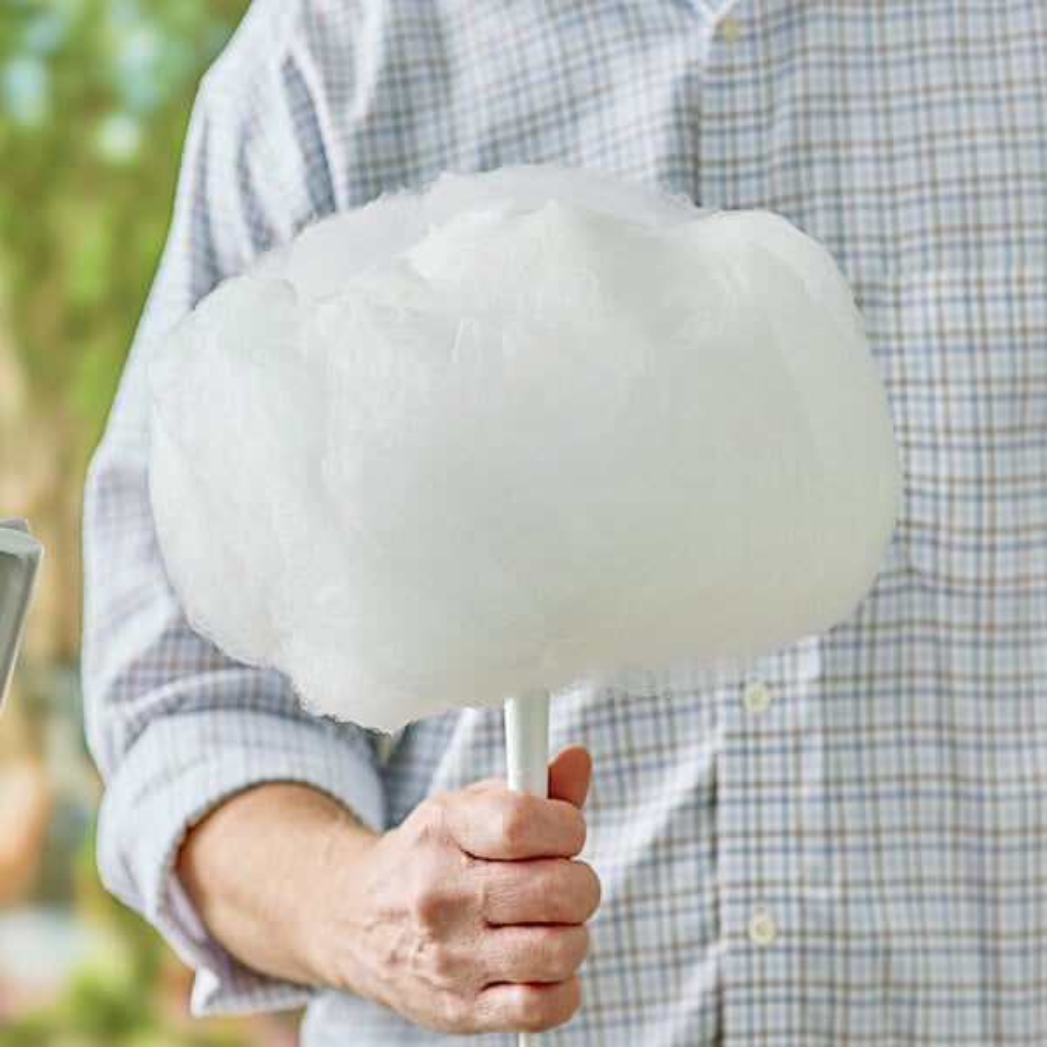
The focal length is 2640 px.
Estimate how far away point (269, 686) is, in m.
1.392
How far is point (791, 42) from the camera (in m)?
1.367
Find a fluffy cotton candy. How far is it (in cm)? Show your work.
Position in the image: (522, 444)
Edge pixels: (156, 480), (883, 407)
Size in the image = sqrt((883 - 156)^2 + (480 - 407)^2) = 731 px
True size ≈ 27.0 cm
Depth = focal length * true size / size in the image = 2640 * 27.0 / 731 = 97.5 cm
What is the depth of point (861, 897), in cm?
131.6
